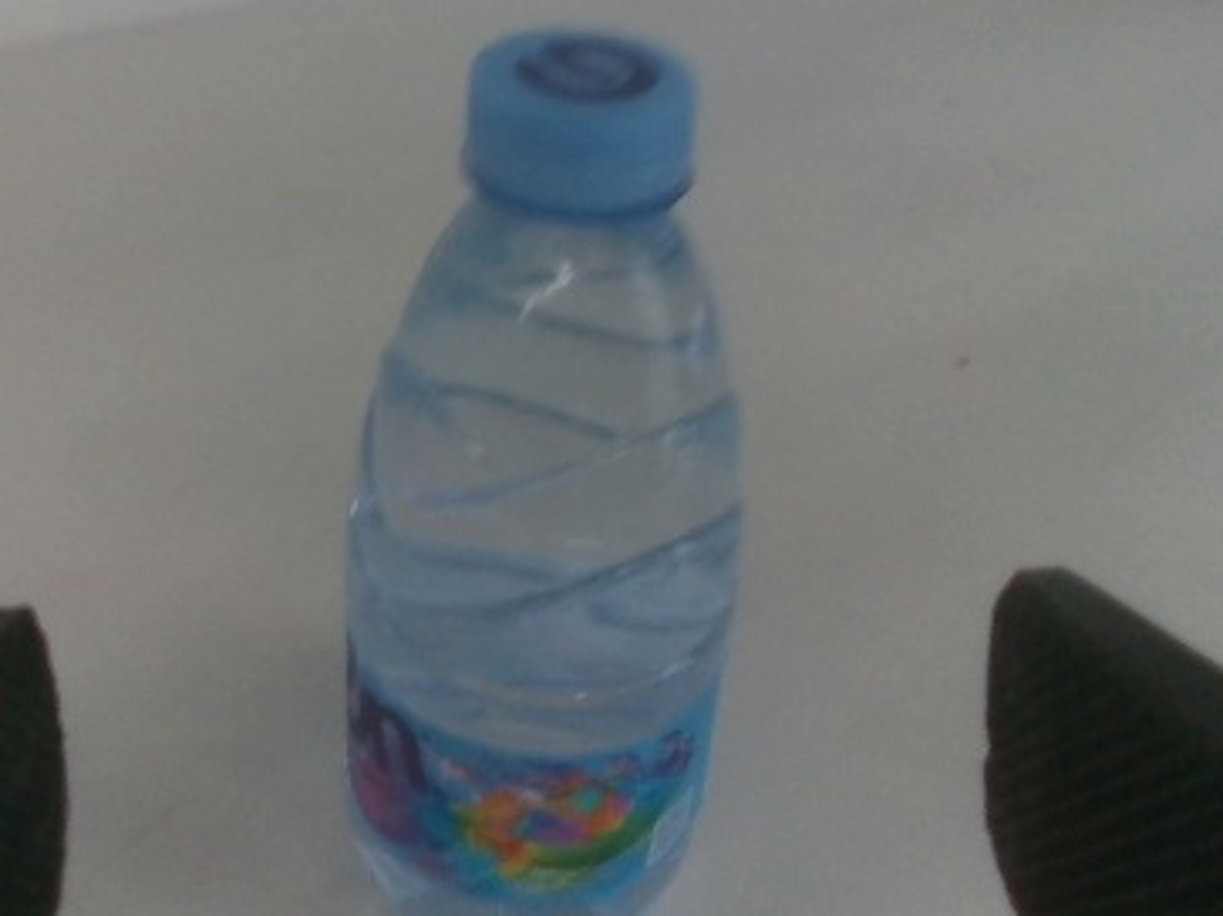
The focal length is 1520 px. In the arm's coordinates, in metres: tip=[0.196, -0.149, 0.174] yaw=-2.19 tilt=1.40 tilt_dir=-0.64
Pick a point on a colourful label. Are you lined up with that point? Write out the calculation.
Colourful label: at (510, 826)
Spot straight below the gripper: below the picture
Gap right in the picture ≈ 0.008 m
Gap up in the picture ≈ 0.079 m
Picture right, in the arm's axes = (cos(yaw), sin(yaw)) = (cos(-2.19), sin(-2.19)) = (-0.580, -0.814)
Picture up, in the arm's axes = (-sin(yaw), cos(yaw)) = (0.814, -0.580)
Move = gap right · picture right + gap up · picture up = 0.008 · (-0.580, -0.814) + 0.079 · (0.814, -0.580) = (0.060, -0.052) m
New position = tip + move = (0.196, -0.149) + (0.060, -0.052) = (0.256, -0.201) m
Distance to move = √(0.060² + (-0.052)²) = 0.079 m
Lined up (within 0.02 m)? 0.079 ≥ 0.02, so no
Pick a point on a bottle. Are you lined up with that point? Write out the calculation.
Bottle: at (601, 702)
Spot straight below the gripper: below the picture
Gap right in the picture ≈ 0.019 m
Gap up in the picture ≈ 0.079 m
Picture right, in the arm's axes = (cos(yaw), sin(yaw)) = (cos(-2.19), sin(-2.19)) = (-0.580, -0.814)
Picture up, in the arm's axes = (-sin(yaw), cos(yaw)) = (0.814, -0.580)
Move = gap right · picture right + gap up · picture up = 0.019 · (-0.580, -0.814) + 0.079 · (0.814, -0.580) = (0.053, -0.061) m
New position = tip + move = (0.196, -0.149) + (0.053, -0.061) = (0.249, -0.210) m
Distance to move = √(0.053² + (-0.061)²) = 0.081 m
Lined up (within 0.02 m)? 0.081 ≥ 0.02, so no
